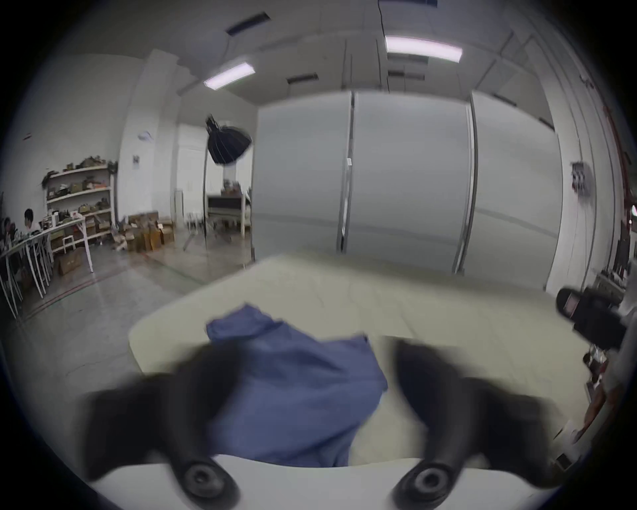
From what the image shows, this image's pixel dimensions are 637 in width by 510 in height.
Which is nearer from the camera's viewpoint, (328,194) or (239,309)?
(239,309)

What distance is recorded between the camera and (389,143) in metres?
1.25

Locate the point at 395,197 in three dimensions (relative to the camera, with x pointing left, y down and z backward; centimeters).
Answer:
(-60.1, -45.4, -134.9)

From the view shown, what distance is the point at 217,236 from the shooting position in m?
3.48

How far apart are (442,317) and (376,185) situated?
115.0 centimetres

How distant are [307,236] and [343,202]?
1.510ft

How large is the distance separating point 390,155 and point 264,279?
4.222ft

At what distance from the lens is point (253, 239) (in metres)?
1.98

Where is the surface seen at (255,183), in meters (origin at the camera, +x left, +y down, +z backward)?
(0.643, -0.744, -1.778)

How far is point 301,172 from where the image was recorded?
1559mm

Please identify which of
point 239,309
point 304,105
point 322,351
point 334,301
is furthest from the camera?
point 304,105

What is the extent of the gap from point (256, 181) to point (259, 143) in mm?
399

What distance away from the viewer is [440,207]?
122.9 cm

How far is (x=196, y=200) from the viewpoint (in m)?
4.77

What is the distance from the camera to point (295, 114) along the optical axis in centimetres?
141.8

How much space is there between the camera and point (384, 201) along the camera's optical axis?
4.556 feet

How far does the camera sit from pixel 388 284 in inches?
29.86

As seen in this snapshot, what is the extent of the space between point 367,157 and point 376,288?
1.11m

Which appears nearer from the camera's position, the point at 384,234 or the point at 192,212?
the point at 384,234

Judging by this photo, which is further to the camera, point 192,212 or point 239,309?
point 192,212

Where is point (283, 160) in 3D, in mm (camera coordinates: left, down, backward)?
(323, -884, -1594)

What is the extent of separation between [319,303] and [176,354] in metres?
0.45

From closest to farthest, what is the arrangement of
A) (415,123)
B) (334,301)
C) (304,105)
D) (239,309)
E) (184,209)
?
(239,309)
(334,301)
(415,123)
(304,105)
(184,209)
